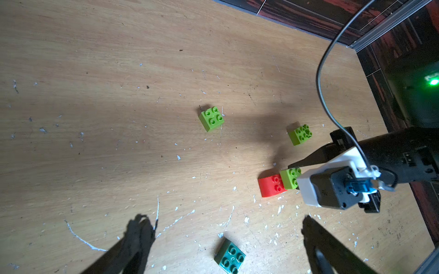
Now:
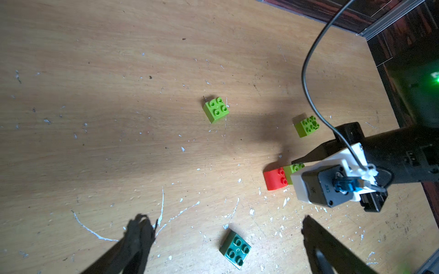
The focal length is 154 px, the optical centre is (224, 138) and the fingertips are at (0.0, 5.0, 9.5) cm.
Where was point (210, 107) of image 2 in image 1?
[206, 116]
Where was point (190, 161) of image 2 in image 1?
[186, 170]
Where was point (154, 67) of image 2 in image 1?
[152, 77]
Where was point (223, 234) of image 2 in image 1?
[217, 243]
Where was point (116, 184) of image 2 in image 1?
[111, 193]
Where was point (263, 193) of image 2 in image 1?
[257, 200]
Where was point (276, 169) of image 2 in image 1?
[271, 177]
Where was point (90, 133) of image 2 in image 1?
[86, 142]
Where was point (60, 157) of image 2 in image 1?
[55, 166]
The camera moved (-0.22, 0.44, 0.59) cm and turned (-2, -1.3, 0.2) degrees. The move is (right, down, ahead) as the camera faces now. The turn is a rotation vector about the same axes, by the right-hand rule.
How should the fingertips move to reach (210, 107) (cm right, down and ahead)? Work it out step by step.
In image 1: (206, 116)
Lens distortion: small
Without the rotation = (206, 116) rotated by (2, 1.3, -0.2) degrees = (209, 111)
Parallax in y = 111 - 107 = 4 px, too small to triangulate
Depth ~ 26.0 cm
Right of the camera ~ -2.3 cm
Down from the camera ~ -5.0 cm
Offset = (right, down, depth) - fingertips = (-2.3, -5.0, 26.0) - (0.0, 5.0, 9.5) = (-2.3, -10.0, 16.5) cm
Would the fingertips close on that exact spot? no
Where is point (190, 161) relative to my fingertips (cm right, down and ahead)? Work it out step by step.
In image 1: (186, 170)
Lens distortion: small
Without the rotation = (186, 170) rotated by (2, 1.3, -0.2) degrees = (190, 164)
Parallax in y = 164 - 161 = 3 px, too small to triangulate
Depth ~ 24.4 cm
Right of the camera ~ -5.4 cm
Down from the camera ~ 3.4 cm
Offset = (right, down, depth) - fingertips = (-5.4, 3.4, 24.4) - (0.0, 5.0, 9.5) = (-5.4, -1.6, 14.9) cm
Would the fingertips close on that exact spot? no
